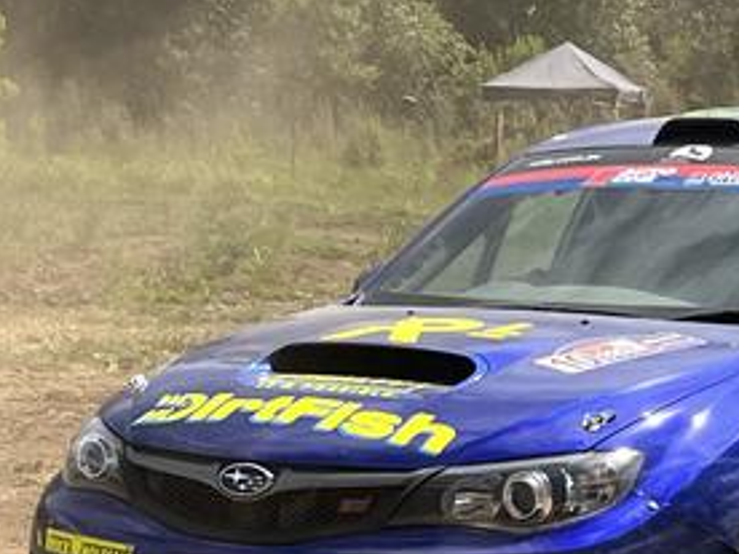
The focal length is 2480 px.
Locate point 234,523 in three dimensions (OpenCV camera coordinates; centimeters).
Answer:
(-32, 58, 583)

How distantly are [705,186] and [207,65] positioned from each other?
44056mm

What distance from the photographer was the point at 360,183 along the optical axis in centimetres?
3043

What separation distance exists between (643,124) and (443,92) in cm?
4012

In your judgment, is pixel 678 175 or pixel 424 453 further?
pixel 678 175

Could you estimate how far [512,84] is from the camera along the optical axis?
122 feet

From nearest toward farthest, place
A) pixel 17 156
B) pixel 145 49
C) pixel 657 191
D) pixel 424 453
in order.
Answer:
pixel 424 453
pixel 657 191
pixel 17 156
pixel 145 49

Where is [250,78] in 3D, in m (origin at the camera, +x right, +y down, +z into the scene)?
(-2.37, -3.96, 50.02)

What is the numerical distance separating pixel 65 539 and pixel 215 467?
1.71ft

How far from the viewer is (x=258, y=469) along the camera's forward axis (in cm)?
579

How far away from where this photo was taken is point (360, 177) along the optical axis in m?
31.3

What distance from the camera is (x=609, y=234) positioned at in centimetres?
706

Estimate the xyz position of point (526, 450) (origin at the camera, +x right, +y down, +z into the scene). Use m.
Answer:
(0.36, 0.40, 5.65)

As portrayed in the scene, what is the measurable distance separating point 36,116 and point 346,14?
739 centimetres

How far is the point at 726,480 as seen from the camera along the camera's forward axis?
5765mm

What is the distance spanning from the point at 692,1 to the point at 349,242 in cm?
4007

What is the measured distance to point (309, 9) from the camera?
4860 cm

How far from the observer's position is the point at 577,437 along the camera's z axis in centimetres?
568

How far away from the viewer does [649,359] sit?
607 cm

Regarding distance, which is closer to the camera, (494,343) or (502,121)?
(494,343)

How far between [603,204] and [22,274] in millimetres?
12903

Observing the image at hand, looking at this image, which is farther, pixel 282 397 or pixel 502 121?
pixel 502 121

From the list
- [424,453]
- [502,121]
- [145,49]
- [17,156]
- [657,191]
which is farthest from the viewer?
[145,49]
